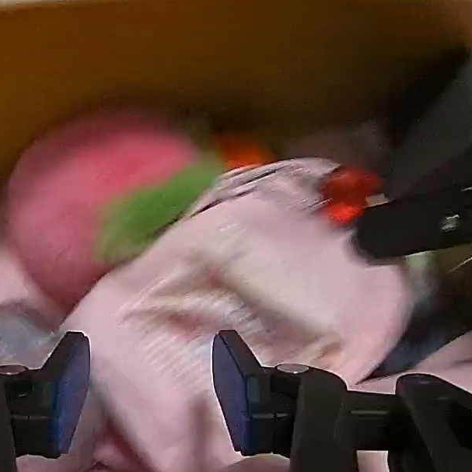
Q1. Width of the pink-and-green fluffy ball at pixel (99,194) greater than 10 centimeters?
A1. Nope

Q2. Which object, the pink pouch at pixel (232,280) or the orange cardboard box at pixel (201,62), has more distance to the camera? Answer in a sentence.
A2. When the pink pouch at pixel (232,280) and the orange cardboard box at pixel (201,62) are compared by camera distance, the farther is the orange cardboard box.

